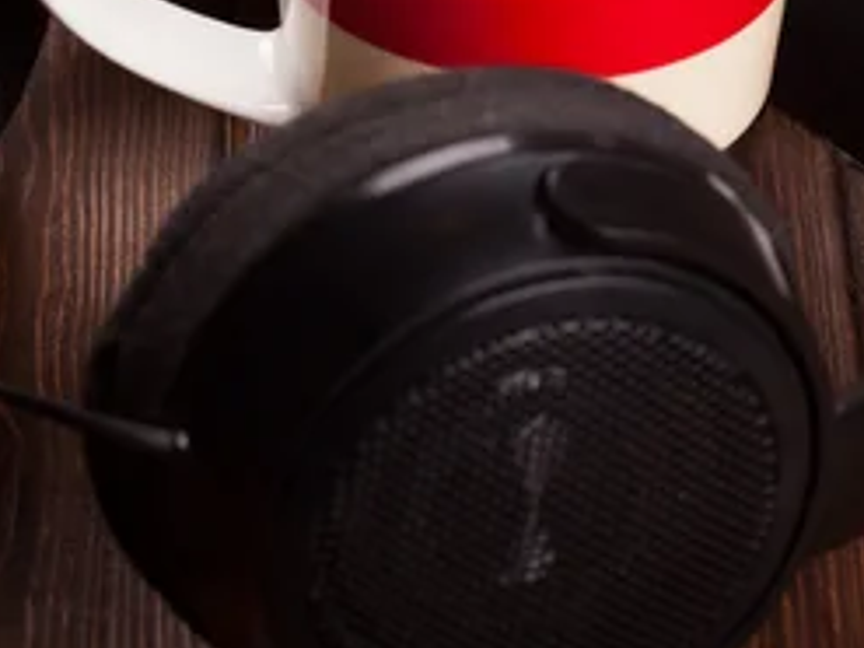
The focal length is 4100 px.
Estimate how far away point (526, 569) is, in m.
0.519
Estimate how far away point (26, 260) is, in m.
0.623
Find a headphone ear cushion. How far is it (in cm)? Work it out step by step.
Position in the image: (330, 169)
Endpoints: (99, 338), (631, 92)
Size in pixels = √((631 − 99)² + (338 − 92)²) = 586 px
Actual size ≈ 7.4 cm
Depth = focal length × actual size ÷ size in pixels = 4100 × 7.4 ÷ 586 = 51.8 cm
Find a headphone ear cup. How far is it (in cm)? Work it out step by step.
Position in the image: (432, 436)
Endpoints: (124, 295), (781, 555)
Size in pixels = √((781 − 124)² + (555 − 295)²) = 707 px
Actual size ≈ 8.9 cm
Depth = focal length × actual size ÷ size in pixels = 4100 × 8.9 ÷ 707 = 51.6 cm
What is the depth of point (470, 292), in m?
0.506
